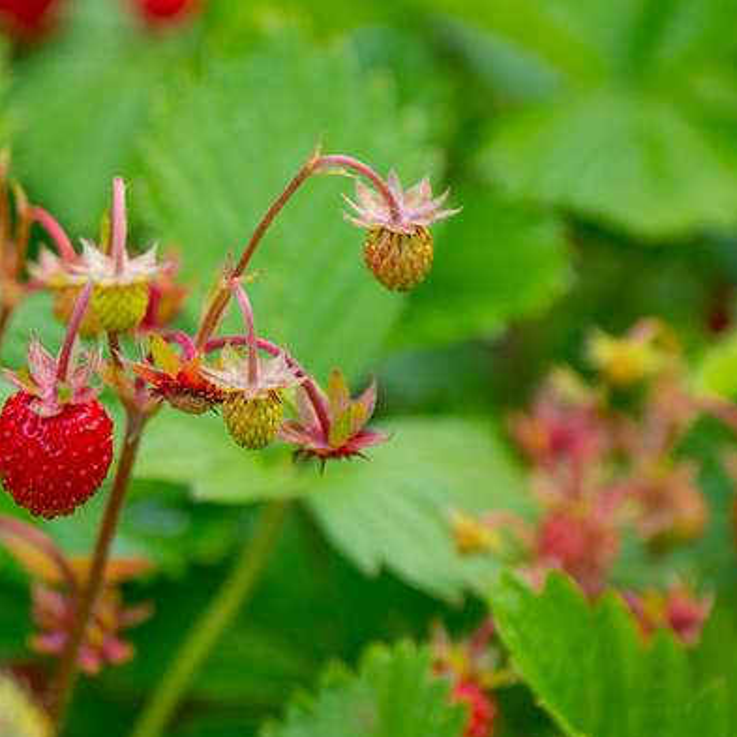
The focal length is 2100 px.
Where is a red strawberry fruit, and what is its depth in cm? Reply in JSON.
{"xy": [51, 437], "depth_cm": 18.3}
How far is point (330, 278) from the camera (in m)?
0.23
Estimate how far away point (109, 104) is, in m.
0.30
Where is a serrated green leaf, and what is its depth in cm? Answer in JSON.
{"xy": [252, 173], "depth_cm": 23.5}
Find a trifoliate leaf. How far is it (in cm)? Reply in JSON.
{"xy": [647, 165], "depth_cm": 28.0}
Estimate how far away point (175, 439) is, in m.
0.22
